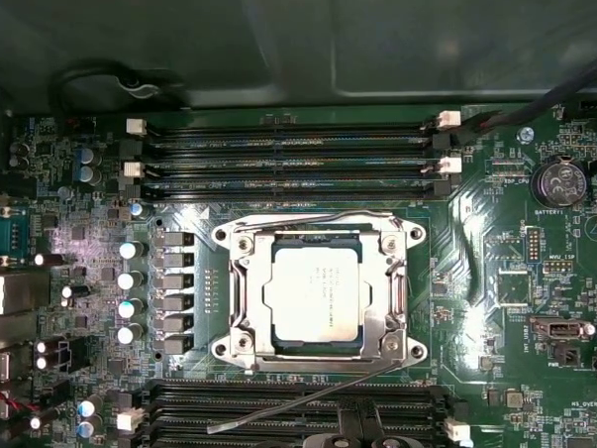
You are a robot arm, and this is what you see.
Question: Depth reading at the green board at (482, 239)? Measure in inches.
Answer: 7.3 in

Question: How far is the cpu cover at (248, 286) from where the picture was taken? Measure in inches.
Answer: 7.1 in

Question: Report the point-to-point distance between the green board at (482, 239) and the cpu cover at (248, 286). Measure in inches.
Answer: 4.5 in

